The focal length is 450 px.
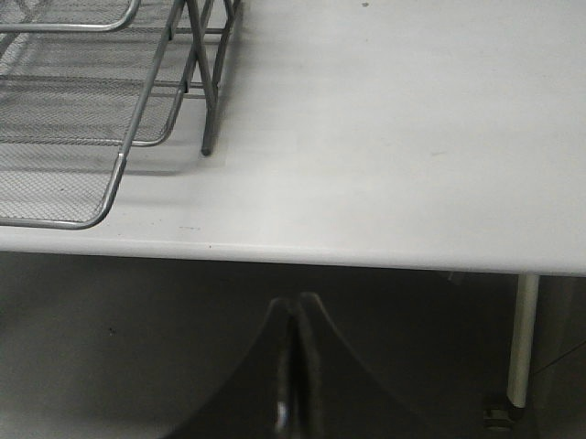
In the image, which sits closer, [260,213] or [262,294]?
[260,213]

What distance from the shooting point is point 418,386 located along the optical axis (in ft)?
3.376

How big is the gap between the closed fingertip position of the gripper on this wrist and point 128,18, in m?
0.311

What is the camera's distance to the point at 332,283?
104.3 cm

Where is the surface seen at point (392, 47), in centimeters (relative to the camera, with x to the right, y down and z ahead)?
(12.8, -20.2, 56.6)

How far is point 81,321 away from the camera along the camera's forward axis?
1179 millimetres

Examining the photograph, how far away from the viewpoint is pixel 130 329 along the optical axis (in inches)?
45.69

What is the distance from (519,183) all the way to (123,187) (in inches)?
15.61

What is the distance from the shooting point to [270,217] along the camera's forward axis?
1.432ft

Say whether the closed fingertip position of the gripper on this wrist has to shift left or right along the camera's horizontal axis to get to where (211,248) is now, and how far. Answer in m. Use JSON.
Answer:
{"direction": "left", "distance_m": 0.077}

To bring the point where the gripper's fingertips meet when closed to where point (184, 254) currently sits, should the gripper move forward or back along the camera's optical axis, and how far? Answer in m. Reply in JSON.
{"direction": "forward", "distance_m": 0.310}

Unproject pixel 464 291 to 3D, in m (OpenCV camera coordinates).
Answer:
(0.432, 0.204, 1.124)

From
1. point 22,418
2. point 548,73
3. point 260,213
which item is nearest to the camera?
point 260,213

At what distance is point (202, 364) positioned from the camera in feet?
3.618

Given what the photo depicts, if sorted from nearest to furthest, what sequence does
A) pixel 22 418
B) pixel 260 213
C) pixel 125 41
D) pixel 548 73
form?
pixel 260 213
pixel 548 73
pixel 125 41
pixel 22 418

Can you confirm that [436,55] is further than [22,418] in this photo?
No

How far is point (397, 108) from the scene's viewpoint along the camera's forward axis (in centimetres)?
50.8

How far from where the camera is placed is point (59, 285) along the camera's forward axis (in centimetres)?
118.4

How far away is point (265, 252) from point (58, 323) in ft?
3.251

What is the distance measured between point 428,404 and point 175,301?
0.655 meters

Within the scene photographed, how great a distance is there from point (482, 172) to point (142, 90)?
332 millimetres

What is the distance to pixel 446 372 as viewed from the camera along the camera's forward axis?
103.8 cm

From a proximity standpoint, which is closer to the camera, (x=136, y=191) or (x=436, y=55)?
(x=136, y=191)

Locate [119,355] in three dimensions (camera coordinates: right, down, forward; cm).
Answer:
(-42.3, 36.4, 112.7)

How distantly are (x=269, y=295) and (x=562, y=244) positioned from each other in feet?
2.516

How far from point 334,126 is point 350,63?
4.19 inches

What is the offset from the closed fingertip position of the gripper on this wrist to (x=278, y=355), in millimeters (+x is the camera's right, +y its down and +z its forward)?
(-5, -5, -32)
